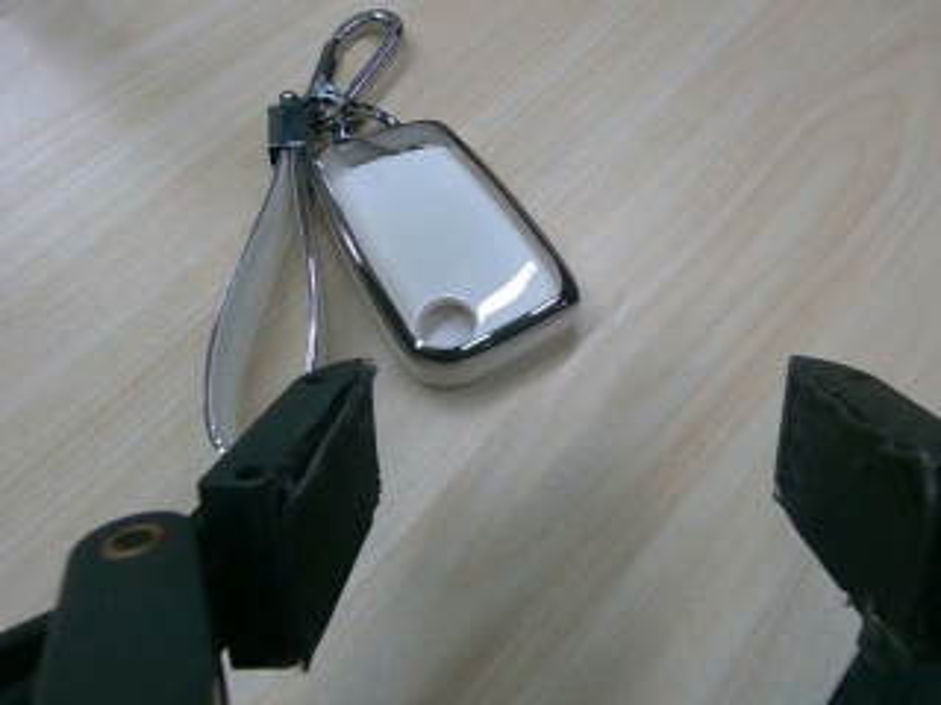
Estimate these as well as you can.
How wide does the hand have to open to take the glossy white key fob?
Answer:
4.1 centimetres.
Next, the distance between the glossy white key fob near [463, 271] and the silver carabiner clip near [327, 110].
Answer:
6.3 centimetres.
